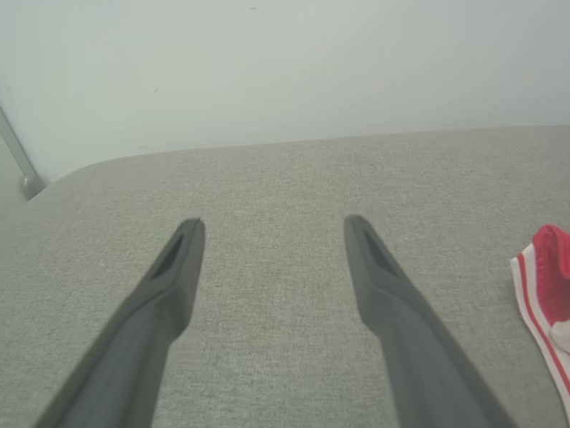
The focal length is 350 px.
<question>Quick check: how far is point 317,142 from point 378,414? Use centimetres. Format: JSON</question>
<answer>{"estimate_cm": 36.1}</answer>
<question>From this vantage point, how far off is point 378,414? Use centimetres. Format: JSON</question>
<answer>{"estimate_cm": 18.3}</answer>
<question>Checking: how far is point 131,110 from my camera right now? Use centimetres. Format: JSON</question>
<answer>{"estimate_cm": 69.0}</answer>
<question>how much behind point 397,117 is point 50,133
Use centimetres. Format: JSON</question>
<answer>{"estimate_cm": 10.0}</answer>
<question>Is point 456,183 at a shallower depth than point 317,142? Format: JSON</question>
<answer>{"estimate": true}</answer>
